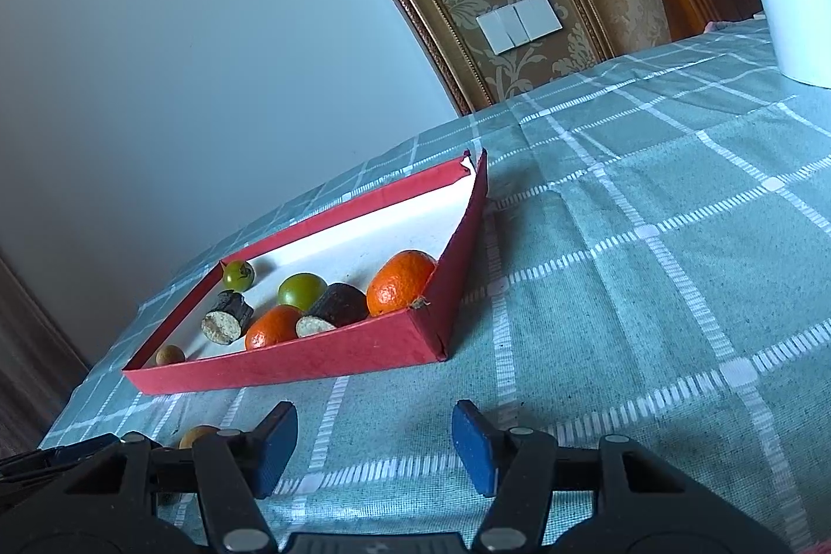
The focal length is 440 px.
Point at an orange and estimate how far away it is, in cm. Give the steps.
Position in the image: (401, 279)
Edges: (370, 312), (427, 254)
Apparent size = √((427 - 370)² + (312 - 254)²) = 81 px
Actual size ≈ 4.3 cm
Depth = focal length · actual size / apparent size = 440 · 4.3 / 81 = 23.4 cm
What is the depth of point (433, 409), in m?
0.19
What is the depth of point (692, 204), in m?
0.19
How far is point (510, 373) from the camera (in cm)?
17.8
